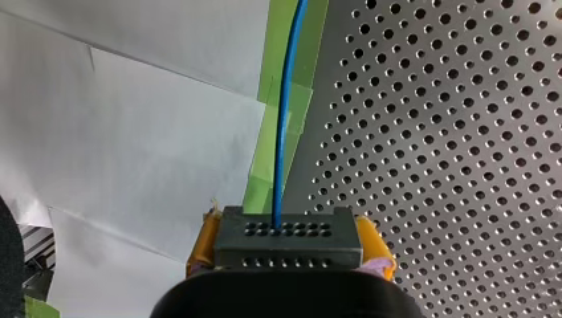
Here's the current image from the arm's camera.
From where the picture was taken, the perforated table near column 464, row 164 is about 14 inches away.
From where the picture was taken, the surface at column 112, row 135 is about 18 inches away.
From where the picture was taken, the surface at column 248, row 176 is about 17 inches away.
